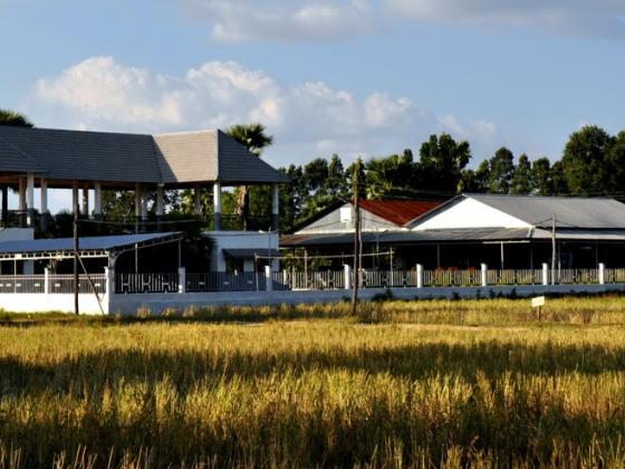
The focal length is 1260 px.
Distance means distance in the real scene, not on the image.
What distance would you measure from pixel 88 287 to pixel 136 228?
12.9 metres

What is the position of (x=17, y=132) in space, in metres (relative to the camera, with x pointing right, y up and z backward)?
(-13.10, 4.53, -55.78)

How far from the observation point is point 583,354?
18.3 meters

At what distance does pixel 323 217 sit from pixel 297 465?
63.9 meters

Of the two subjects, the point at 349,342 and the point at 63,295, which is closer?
the point at 349,342

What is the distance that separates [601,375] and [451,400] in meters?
3.47

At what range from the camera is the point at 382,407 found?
37.0ft

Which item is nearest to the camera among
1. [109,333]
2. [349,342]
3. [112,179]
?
[349,342]

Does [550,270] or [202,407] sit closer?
[202,407]

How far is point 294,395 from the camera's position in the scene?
11.9 metres

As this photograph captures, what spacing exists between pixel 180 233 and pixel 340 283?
905 centimetres

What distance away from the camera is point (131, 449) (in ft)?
30.4

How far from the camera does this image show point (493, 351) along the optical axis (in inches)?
759

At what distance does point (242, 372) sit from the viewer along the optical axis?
1562 cm

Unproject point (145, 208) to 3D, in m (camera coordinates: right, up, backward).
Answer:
(-8.19, 1.29, -61.96)

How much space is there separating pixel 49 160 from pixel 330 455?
4698cm

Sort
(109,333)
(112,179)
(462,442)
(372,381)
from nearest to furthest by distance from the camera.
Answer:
(462,442), (372,381), (109,333), (112,179)

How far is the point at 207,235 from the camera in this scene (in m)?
53.7

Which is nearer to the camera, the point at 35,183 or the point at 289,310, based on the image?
the point at 289,310

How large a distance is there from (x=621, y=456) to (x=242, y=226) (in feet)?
159

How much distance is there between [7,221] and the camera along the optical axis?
5292cm

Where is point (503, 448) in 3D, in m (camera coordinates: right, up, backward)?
(1.44, -1.61, -9.62)

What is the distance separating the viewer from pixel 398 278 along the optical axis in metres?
54.8
